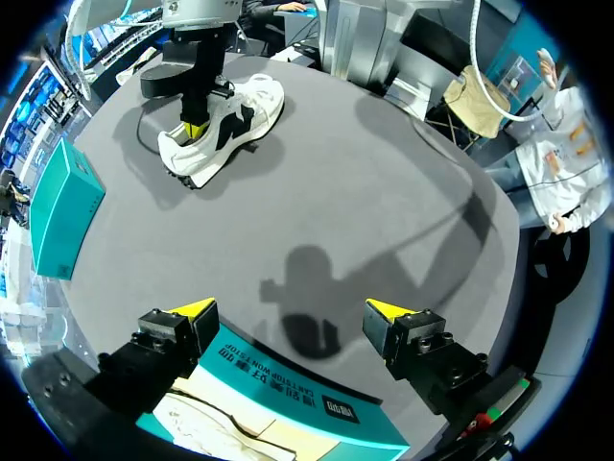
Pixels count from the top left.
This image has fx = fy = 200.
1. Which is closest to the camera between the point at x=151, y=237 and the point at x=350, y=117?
point at x=151, y=237
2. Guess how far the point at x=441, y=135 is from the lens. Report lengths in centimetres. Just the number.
39.5
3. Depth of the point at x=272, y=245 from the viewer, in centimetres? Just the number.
32.0
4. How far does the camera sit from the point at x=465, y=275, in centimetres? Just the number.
31.0
